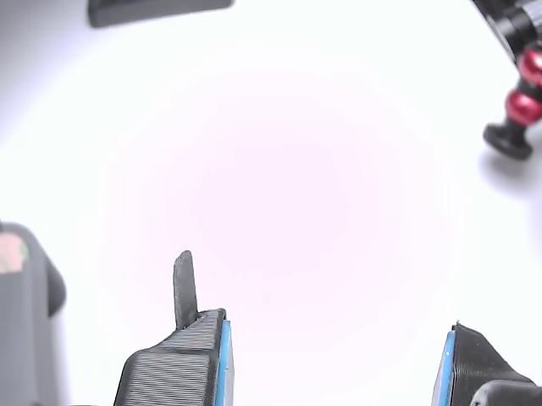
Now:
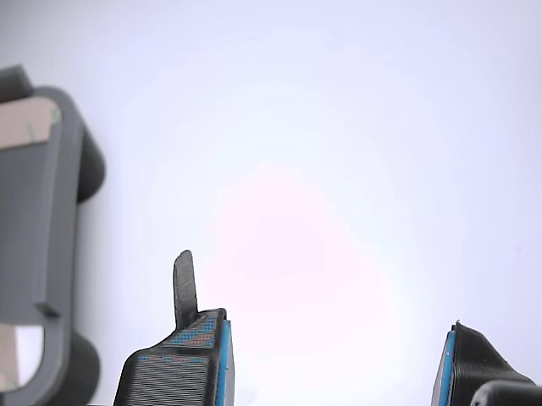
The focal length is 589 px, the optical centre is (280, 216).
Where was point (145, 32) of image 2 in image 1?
[88, 168]
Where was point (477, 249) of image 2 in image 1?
[372, 335]
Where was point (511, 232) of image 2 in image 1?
[401, 317]
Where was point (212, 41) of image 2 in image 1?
[144, 175]
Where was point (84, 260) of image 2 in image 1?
[60, 365]
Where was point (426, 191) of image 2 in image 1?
[327, 292]
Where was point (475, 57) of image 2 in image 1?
[369, 167]
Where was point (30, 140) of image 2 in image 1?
[8, 273]
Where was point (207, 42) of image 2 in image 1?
[140, 176]
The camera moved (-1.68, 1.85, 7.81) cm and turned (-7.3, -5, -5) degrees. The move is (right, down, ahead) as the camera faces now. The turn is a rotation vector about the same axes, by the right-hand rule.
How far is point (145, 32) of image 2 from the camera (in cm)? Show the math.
In image 1: (88, 168)
Lens distortion: too large to triangulate
Depth ≈ 37.6 cm
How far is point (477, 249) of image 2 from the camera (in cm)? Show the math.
In image 1: (372, 335)
Lens distortion: too large to triangulate
Depth ≈ 29.3 cm
